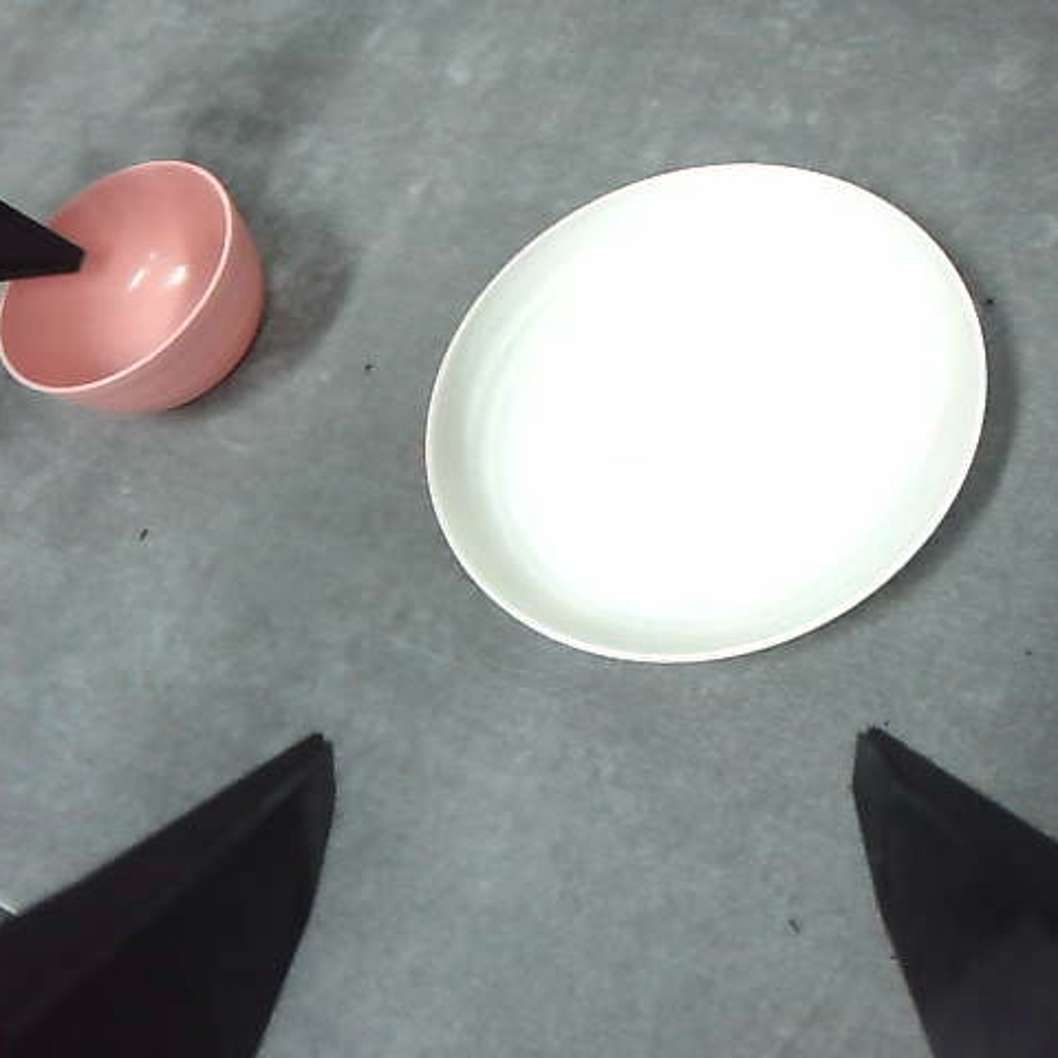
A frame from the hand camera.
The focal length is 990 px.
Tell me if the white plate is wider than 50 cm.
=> no
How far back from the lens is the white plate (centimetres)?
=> around 37.3 cm
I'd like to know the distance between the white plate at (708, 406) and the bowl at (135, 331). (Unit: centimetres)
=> around 28.7 cm
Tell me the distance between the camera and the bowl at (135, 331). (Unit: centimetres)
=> around 47.9 cm
